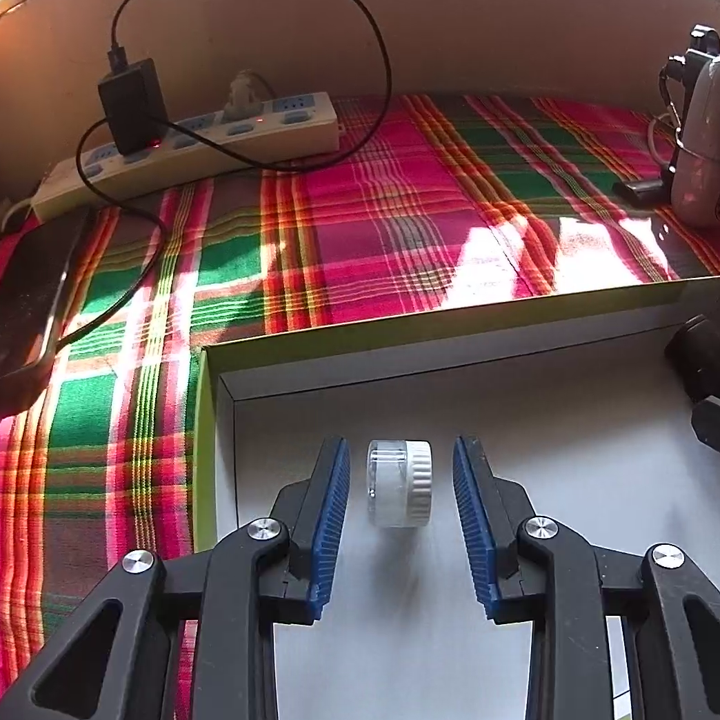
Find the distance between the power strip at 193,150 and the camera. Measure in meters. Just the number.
0.253
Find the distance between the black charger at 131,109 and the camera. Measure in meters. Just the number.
0.232
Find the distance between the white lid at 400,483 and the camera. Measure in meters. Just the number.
0.115
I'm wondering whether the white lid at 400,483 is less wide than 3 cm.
yes
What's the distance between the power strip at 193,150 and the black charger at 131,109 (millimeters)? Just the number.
66
